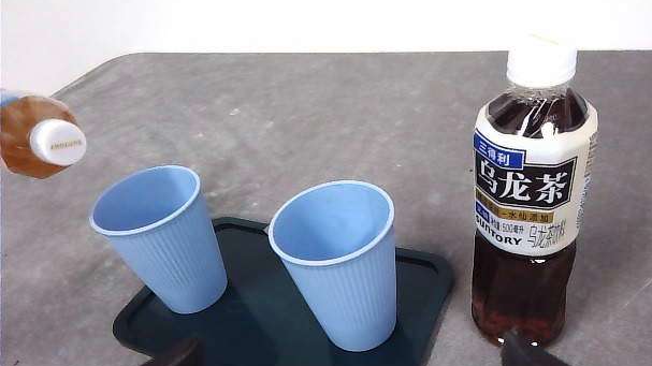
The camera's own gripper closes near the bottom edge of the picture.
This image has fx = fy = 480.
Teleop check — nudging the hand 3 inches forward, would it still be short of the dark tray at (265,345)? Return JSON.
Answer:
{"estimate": true}
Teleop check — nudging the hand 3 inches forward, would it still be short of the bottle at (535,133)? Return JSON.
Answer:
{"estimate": true}
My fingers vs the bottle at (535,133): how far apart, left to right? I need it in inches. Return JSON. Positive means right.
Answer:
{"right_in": 3.3}
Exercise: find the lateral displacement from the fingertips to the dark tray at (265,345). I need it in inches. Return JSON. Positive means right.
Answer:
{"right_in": -2.7}
